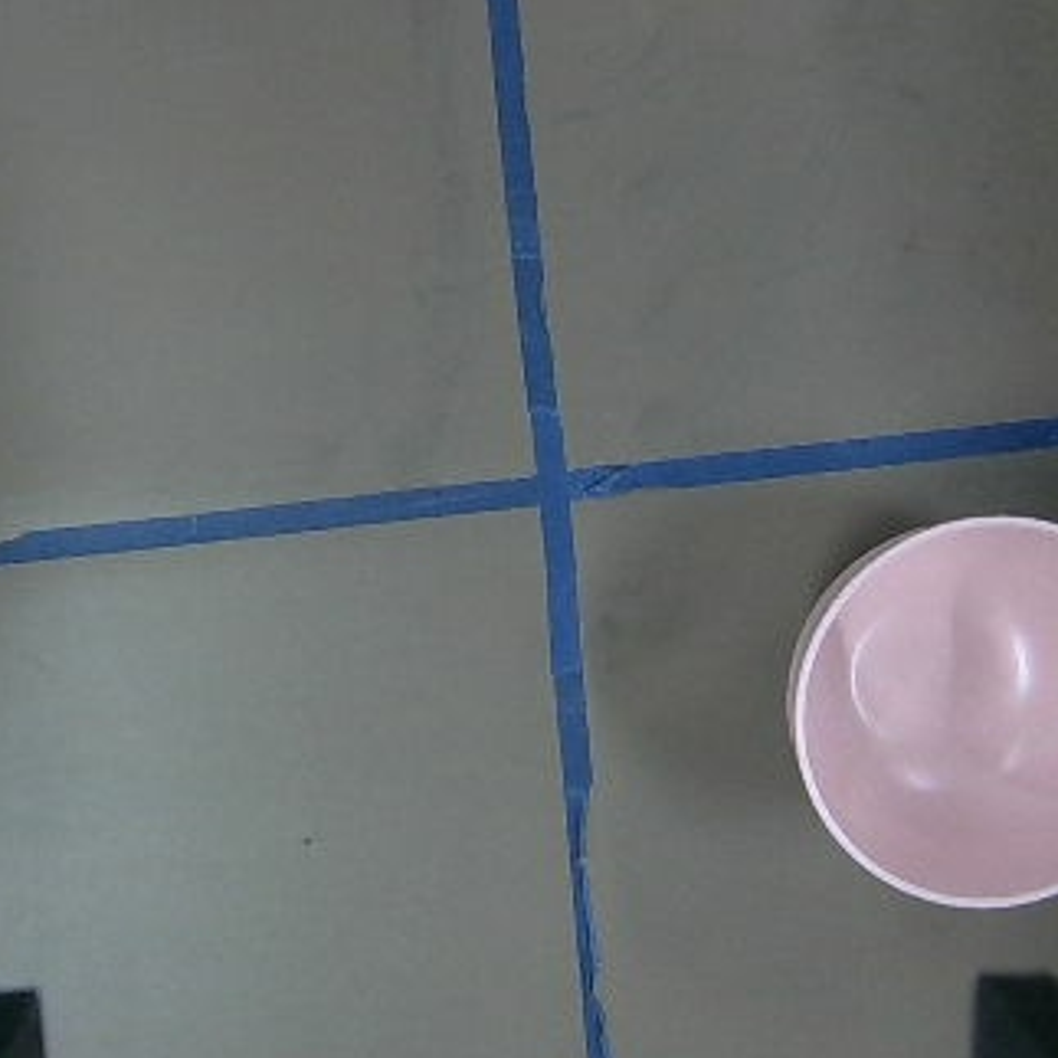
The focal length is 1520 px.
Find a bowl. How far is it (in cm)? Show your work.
Location: (987, 686)
Endpoints: (989, 519), (989, 905)
Size in the image = 905 - 519 = 386 px
Real size ≈ 12.0 cm
Distance = focal length * real size / size in the image = 1520 * 12.0 / 386 = 47.3 cm
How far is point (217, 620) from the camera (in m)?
0.50
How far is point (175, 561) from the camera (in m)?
0.50
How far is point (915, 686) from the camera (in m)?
0.51
